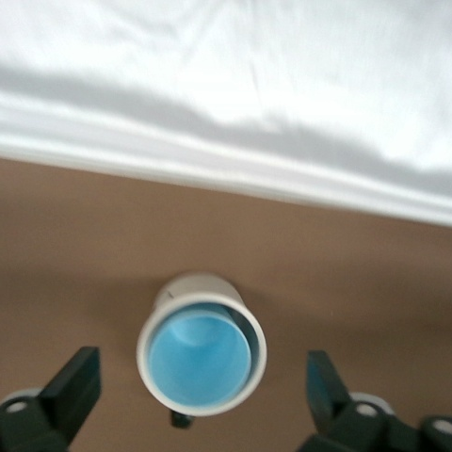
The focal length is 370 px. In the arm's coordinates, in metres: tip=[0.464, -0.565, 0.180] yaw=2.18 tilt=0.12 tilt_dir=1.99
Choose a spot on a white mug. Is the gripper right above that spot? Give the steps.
White mug: at (197, 283)
Spot straight below the gripper: (197, 300)
Offset right in the picture ≈ 0.001 m
Offset up in the picture ≈ 0.004 m
Picture right, in the arm's axes = (cos(yaw), sin(yaw)) = (cos(2.18), sin(2.18)) = (-0.572, 0.820)
Picture up, in the arm's axes = (-sin(yaw), cos(yaw)) = (-0.820, -0.572)
Move = offset right × picture right + offset up × picture up = 0.001 × (-0.572, 0.820) + 0.004 × (-0.820, -0.572) = (-0.004, -0.001) m
Goal = tip + move = (0.464, -0.565) + (-0.004, -0.001) = (0.460, -0.566) m
Distance to move = √((-0.004)² + (-0.001)²) = 0.004 m
Lined up (within 0.02 m)? 0.004 < 0.02, so yes
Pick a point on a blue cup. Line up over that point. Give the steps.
Blue cup: at (199, 360)
Spot straight below the gripper: (197, 300)
Offset right in the picture ≈ 0.001 m
Offset up in the picture ≈ -0.064 m
Picture right, in the arm's axes = (cos(yaw), sin(yaw)) = (cos(2.18), sin(2.18)) = (-0.572, 0.820)
Picture up, in the arm's axes = (-sin(yaw), cos(yaw)) = (-0.820, -0.572)
Move = offset right × picture right + offset up × picture up = 0.001 × (-0.572, 0.820) + (-0.064) × (-0.820, -0.572) = (0.052, 0.037) m
Goal = tip + move = (0.464, -0.565) + (0.052, 0.037) = (0.516, -0.528) m
Distance to move = √(0.052² + 0.037²) = 0.064 m
Already lined up (within 0.02 m)? 0.064 ≥ 0.02, so no
